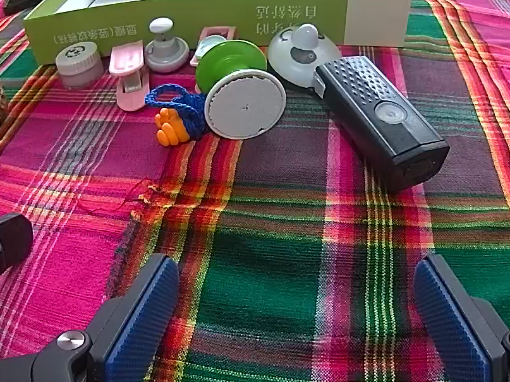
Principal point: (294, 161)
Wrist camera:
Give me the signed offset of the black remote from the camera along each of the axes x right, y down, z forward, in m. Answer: (0.039, -0.004, 0.133)
